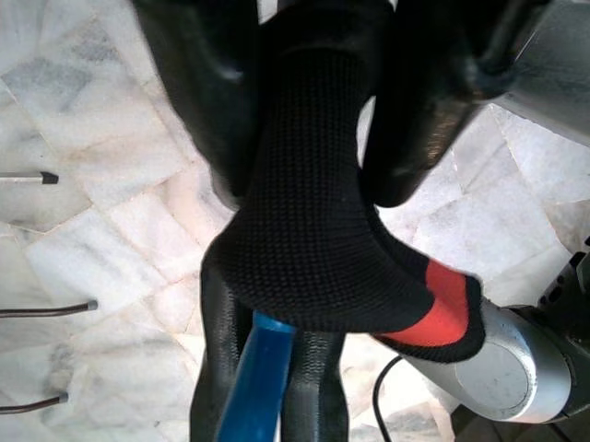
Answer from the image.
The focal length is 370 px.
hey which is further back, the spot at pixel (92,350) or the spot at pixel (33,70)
spot at pixel (92,350)
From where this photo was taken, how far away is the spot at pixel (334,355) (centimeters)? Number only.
10.8
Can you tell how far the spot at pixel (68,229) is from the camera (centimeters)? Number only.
90.4
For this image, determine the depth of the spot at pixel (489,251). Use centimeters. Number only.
100.0
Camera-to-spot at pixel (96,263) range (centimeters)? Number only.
94.4
